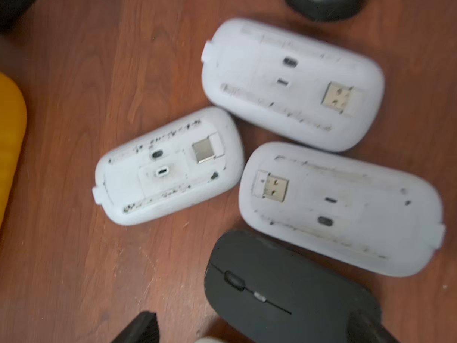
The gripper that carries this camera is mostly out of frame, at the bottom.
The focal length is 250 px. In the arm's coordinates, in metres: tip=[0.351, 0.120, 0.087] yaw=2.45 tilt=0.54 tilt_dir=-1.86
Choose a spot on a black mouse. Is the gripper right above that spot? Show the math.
Black mouse: pixel (281, 303)
Going straight down, the gripper lands at: (280, 271)
Error right in the image: about 0.000 m
Error up in the image: about -0.019 m
Image right, in the arm's axes = (cos(yaw), sin(yaw)) = (cos(2.45), sin(2.45)) = (-0.770, 0.638)
Image up, in the arm's axes = (-sin(yaw), cos(yaw)) = (-0.638, -0.770)
Move = error right * image right + error up * image up = 0.000 * (-0.770, 0.638) + (-0.019) * (-0.638, -0.770) = (0.012, 0.015) m
Target = tip + move = (0.351, 0.120) + (0.012, 0.015) = (0.363, 0.135) m
Length of the move = sqrt(0.012^2 + 0.015^2) = 0.019 m
Lined up (within 0.02 m)? 0.019 < 0.02, so yes
